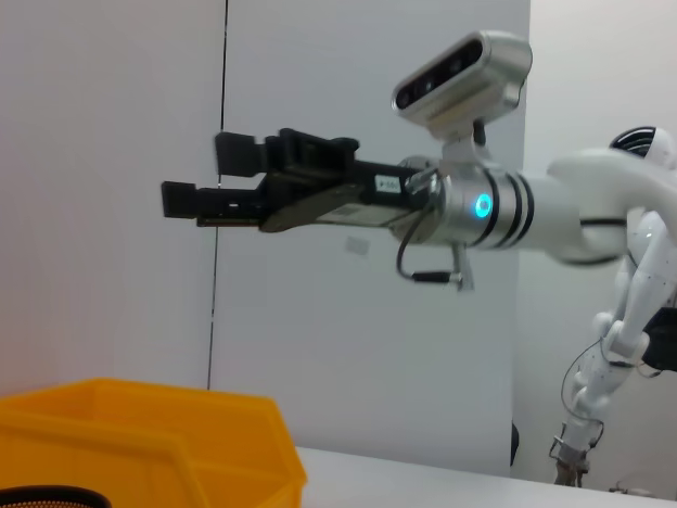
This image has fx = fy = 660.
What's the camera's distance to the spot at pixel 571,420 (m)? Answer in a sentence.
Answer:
From the viewpoint of this photo, the spot at pixel 571,420 is 1.90 metres away.
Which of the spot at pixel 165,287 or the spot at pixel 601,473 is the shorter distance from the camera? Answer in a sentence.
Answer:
Of the spot at pixel 165,287 and the spot at pixel 601,473, the camera is closer to the spot at pixel 165,287.
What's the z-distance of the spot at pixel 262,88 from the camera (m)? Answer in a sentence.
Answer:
Along the camera's viewing axis, the spot at pixel 262,88 is 0.87 metres out.
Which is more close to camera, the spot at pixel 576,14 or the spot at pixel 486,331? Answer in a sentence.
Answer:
Between the spot at pixel 576,14 and the spot at pixel 486,331, the one closer to the camera is the spot at pixel 486,331.
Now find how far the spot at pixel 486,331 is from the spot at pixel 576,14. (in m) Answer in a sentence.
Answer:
The real-world distance between the spot at pixel 576,14 and the spot at pixel 486,331 is approximately 1.91 metres.
